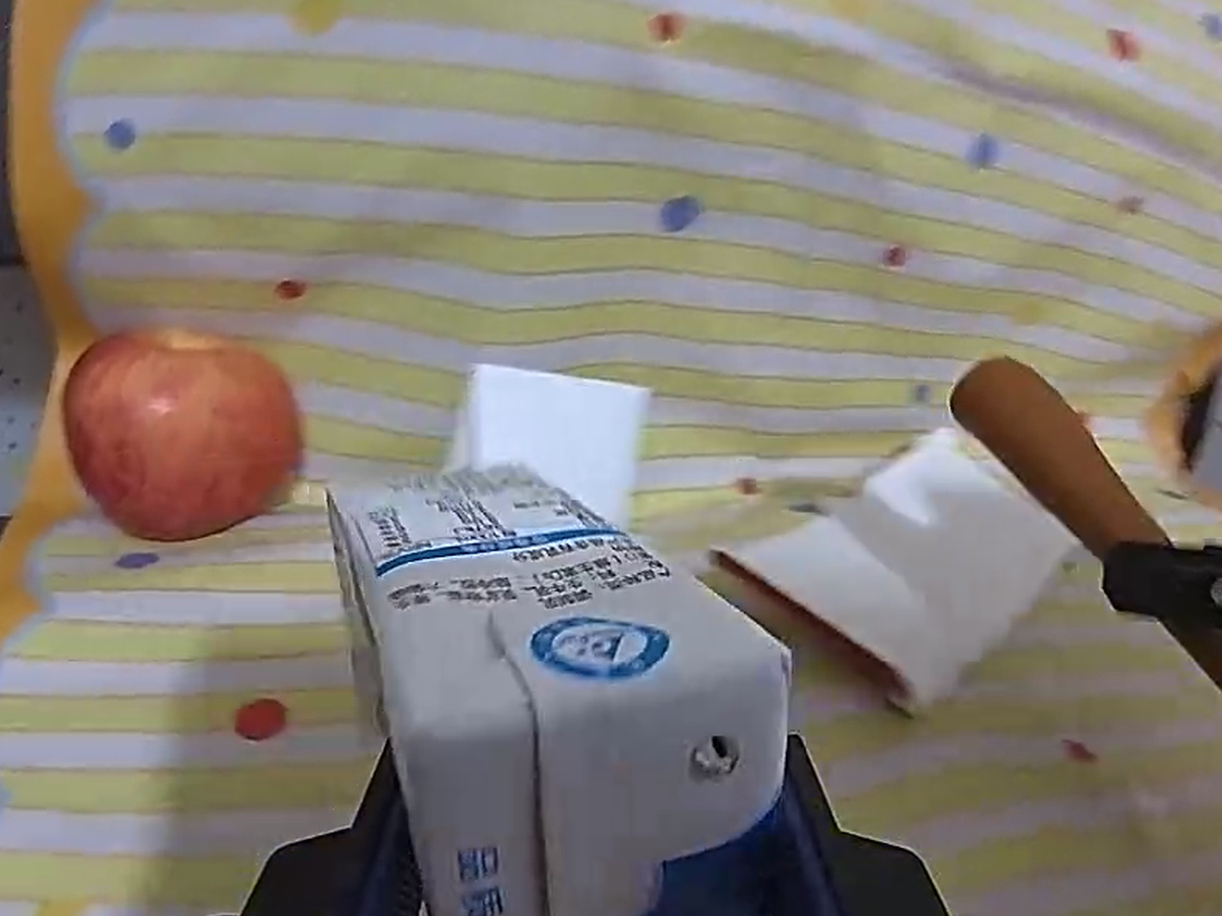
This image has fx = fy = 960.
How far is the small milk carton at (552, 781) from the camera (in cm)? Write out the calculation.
True size ≈ 3.9 cm
Edges: (408, 809), (786, 736)
Size in the image = √((786 − 408)² + (809 − 736)²) = 385 px
Depth = focal length × true size ÷ size in the image = 960 × 3.9 ÷ 385 = 9.7 cm
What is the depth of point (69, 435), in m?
0.275
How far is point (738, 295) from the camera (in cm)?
36.1
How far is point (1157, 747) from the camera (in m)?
0.276
